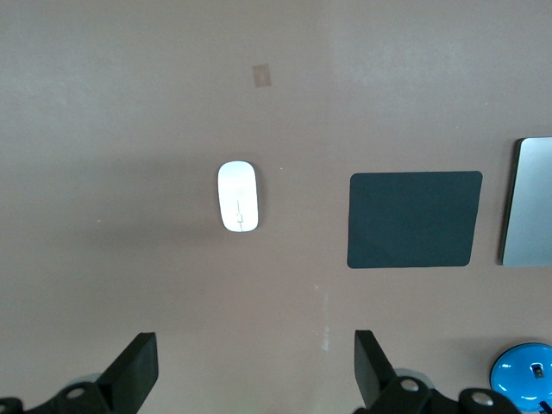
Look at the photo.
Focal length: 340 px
Relative to the hand, does the white oval mouse at (236, 174) fall on the left or right?
Left.
Compute the up-down displacement of the white oval mouse at (236, 174) from the gripper's pointing axis in the end effector's frame.
8.6 cm up.
In the direction the fingers point, how far is the white oval mouse at (236, 174) ahead of the jaws?
35.2 cm.
